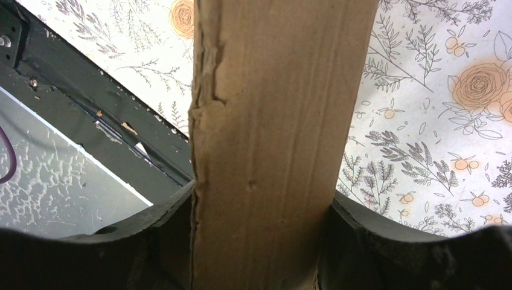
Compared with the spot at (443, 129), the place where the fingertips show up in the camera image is lower.
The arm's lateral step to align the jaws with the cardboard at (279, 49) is 0.3 in to the right.
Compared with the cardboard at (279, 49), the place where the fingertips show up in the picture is lower.
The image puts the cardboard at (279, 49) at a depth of 2.8 in.
